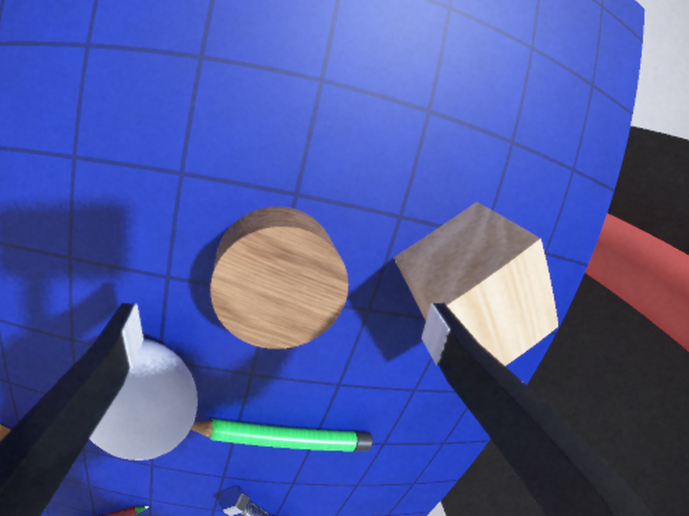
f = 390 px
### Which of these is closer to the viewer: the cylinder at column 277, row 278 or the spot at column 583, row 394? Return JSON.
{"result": "cylinder at column 277, row 278"}

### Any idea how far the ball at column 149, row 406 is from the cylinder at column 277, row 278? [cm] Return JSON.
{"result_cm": 7.0}

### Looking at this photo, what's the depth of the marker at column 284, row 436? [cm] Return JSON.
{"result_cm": 20.0}

